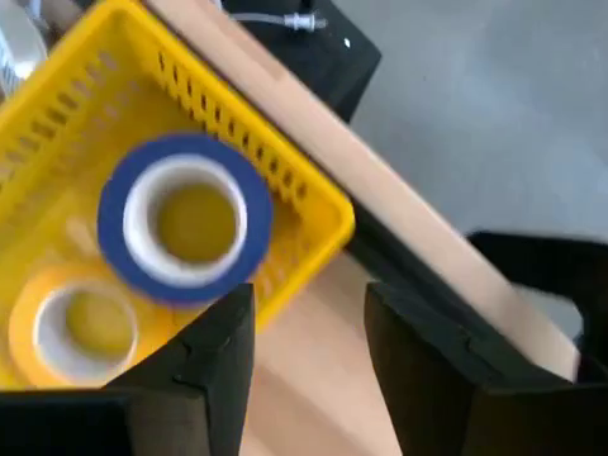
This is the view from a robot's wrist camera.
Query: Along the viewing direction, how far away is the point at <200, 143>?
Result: 13.7cm.
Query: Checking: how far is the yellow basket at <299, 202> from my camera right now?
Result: The yellow basket at <299, 202> sits about 15.0cm away.
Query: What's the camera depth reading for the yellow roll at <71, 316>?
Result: Somewhere near 17.9cm.
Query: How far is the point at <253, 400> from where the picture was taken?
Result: It's roughly 19.4cm from the lens.
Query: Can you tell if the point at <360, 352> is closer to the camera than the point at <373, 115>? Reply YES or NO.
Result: YES
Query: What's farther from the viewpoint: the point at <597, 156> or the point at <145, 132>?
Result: The point at <597, 156> is further.
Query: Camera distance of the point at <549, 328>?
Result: Around 19.5cm.
